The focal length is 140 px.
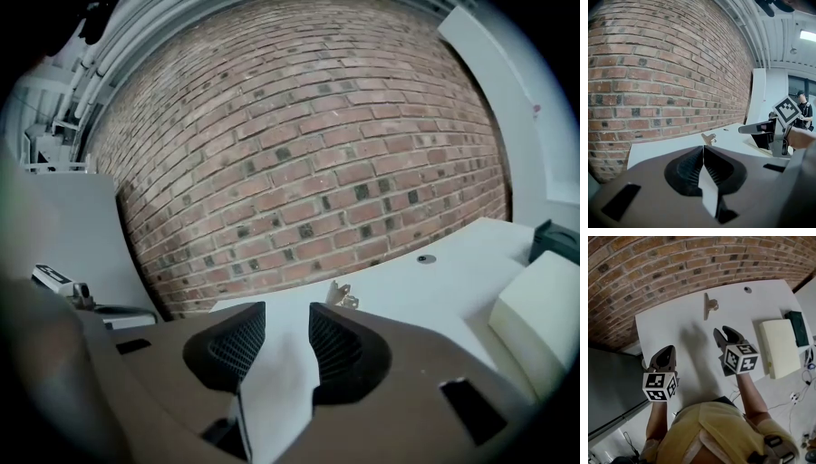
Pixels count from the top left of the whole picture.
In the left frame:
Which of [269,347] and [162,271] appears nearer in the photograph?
[269,347]

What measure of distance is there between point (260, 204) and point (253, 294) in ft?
1.037

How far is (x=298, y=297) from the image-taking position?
38.6cm

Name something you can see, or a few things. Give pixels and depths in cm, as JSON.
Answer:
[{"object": "clip", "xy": [343, 296], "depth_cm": 27.1}]

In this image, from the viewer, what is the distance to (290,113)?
1.072 ft

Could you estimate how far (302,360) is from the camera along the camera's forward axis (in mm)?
191

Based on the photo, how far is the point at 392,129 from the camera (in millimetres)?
301

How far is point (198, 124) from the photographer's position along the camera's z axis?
351 millimetres

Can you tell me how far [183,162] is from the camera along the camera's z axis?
1.266 ft

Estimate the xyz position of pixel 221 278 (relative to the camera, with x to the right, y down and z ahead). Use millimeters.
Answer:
(-245, 157, 471)

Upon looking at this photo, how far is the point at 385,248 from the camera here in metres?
0.386

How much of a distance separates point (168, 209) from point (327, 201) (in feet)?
1.891

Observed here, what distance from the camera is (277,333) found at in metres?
0.271

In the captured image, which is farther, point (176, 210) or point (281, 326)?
point (176, 210)

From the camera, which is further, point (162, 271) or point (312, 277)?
point (162, 271)

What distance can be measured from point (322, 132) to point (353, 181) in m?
0.168

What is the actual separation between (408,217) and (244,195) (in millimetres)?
526

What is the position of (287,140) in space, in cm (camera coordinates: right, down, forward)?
(0.1, -27.8, 34.7)
